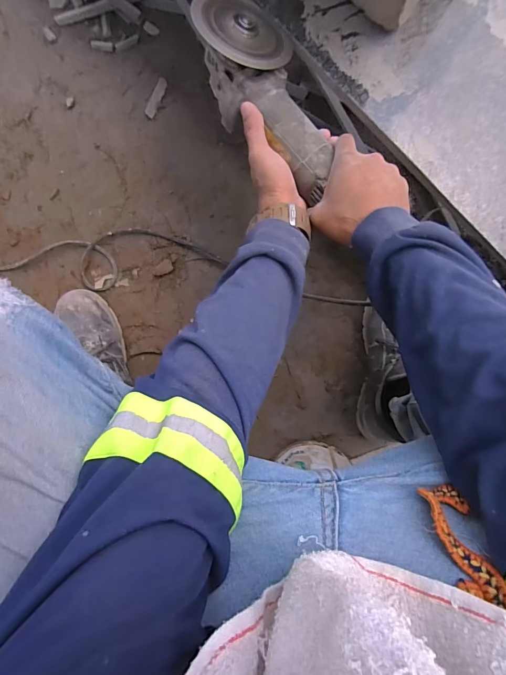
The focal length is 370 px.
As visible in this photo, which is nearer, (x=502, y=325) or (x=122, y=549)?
(x=122, y=549)

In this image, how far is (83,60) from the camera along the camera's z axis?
0.651 m

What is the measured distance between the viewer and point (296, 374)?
66.5cm

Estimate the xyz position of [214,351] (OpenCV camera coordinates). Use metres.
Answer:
(-0.031, 0.012, 0.299)

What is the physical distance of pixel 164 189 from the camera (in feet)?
2.162

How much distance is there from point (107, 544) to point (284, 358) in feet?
1.635

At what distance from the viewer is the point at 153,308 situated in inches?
26.60

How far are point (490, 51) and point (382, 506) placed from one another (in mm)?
467

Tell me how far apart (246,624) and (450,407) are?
195mm

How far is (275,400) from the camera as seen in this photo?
0.668 metres

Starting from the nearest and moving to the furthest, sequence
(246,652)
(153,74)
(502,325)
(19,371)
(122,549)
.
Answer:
(246,652)
(122,549)
(19,371)
(502,325)
(153,74)

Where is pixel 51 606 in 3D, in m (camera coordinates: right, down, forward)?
(-0.093, 0.124, 0.170)

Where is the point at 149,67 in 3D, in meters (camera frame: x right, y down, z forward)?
(-0.181, -0.473, 0.646)

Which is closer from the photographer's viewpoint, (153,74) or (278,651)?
(278,651)

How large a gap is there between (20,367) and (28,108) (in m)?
0.658

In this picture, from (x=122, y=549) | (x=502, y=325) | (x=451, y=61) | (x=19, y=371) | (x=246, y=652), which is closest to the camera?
(x=246, y=652)

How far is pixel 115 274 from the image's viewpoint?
2.224 feet

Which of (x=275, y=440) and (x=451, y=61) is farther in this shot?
(x=275, y=440)

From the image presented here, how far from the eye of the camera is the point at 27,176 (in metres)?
0.668

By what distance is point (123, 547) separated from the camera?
0.615 feet

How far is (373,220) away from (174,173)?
17.97 inches

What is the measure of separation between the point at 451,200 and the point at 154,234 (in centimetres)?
47.8

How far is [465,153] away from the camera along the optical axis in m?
0.396
